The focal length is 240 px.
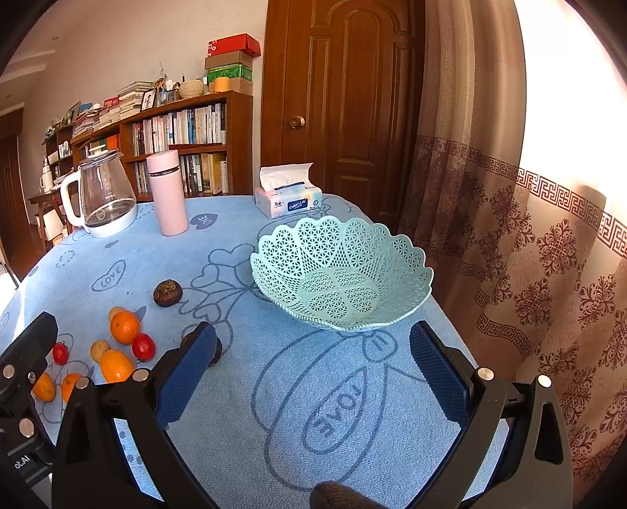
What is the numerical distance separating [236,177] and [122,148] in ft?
2.84

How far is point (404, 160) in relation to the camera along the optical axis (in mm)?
1101

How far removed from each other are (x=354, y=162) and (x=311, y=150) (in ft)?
0.74

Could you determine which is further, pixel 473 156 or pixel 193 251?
pixel 473 156

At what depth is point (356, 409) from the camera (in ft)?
0.57

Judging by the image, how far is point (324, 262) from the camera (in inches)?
14.01

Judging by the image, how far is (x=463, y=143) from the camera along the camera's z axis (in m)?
0.62

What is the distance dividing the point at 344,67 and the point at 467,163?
752 millimetres

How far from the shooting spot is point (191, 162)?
1.11 m

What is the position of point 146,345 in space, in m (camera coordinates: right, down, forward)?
(-0.168, 0.091, 0.191)

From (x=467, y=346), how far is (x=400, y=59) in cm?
127.7

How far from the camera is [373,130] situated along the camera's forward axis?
1.06 meters

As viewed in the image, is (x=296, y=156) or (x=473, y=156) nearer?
(x=473, y=156)

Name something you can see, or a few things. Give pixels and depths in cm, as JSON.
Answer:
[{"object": "wooden door", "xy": [345, 98], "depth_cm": 99.6}, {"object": "patterned curtain", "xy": [509, 234], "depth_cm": 50.6}, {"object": "pale green lattice basket", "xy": [341, 274], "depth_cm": 33.6}]

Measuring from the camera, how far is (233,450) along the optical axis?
5.28 inches

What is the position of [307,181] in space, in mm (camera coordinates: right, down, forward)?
(-8, -172, 538)

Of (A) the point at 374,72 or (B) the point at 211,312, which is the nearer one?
(B) the point at 211,312

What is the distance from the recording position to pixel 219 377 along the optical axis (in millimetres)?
195
